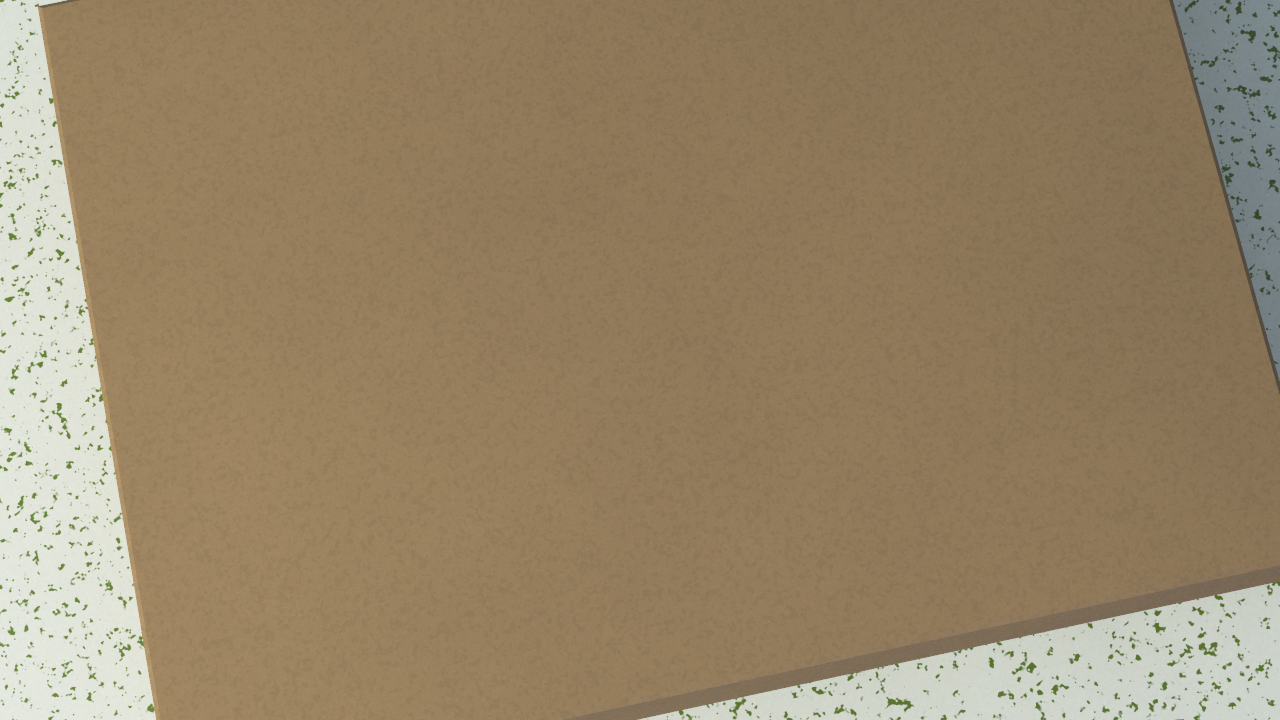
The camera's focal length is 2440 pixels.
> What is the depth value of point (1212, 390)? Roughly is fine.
It's roughly 370 mm from the lens.
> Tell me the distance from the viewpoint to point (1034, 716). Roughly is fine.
I'd say 388 mm.
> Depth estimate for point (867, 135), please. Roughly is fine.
Estimated at 380 mm.
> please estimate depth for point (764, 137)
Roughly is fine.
380 mm.
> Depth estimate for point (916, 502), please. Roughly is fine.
367 mm from the camera.
